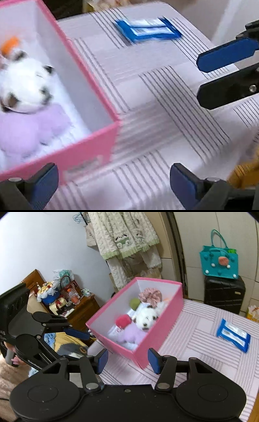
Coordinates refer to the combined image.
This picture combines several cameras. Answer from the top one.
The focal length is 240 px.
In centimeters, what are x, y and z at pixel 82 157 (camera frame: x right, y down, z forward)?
(-4.9, 5.5, 24.9)

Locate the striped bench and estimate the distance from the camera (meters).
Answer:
(158, 112), 0.395 meters

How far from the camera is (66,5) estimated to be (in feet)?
3.222

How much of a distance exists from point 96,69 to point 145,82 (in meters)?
0.090

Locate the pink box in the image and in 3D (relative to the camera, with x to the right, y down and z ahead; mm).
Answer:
(99, 137), at (-29, 32, 236)

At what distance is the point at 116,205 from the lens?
0.294 m

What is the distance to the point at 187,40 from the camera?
0.530 m

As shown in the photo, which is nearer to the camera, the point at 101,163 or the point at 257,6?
the point at 101,163

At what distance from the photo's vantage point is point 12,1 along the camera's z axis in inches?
13.57

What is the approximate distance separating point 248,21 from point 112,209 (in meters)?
1.178

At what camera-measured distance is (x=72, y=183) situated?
301mm

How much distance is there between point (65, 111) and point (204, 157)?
0.738 feet

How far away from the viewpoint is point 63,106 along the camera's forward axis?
1.196 ft

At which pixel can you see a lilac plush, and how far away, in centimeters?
[31,131], 29.1 centimeters

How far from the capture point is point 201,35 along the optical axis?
0.555 metres

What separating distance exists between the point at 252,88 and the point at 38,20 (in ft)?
1.234

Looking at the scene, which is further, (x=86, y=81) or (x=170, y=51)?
(x=170, y=51)

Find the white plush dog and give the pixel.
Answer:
[26,87]

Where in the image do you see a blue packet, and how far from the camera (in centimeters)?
(147, 28), 49.8 centimeters

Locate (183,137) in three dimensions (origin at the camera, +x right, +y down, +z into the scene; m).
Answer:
(0.084, 0.050, 0.374)

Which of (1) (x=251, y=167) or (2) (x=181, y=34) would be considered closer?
(2) (x=181, y=34)

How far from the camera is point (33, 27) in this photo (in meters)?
0.405
